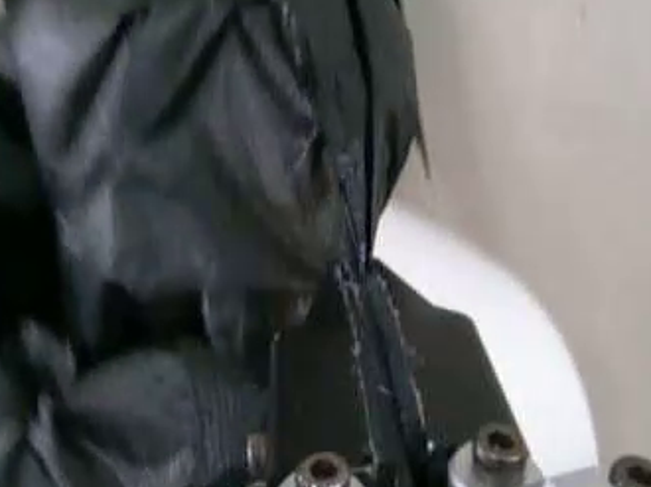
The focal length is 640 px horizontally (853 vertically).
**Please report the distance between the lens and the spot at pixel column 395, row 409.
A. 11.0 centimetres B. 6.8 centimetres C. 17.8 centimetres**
A

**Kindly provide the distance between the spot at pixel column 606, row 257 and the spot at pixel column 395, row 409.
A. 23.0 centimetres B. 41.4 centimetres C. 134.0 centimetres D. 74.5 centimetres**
B

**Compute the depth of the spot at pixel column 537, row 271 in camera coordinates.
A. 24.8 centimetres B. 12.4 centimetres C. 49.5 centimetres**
C

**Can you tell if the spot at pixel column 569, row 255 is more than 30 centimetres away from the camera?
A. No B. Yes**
B

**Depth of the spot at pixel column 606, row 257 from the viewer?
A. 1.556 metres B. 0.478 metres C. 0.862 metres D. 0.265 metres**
B

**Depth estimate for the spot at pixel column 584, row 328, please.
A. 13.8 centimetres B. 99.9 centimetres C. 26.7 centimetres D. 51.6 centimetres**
D

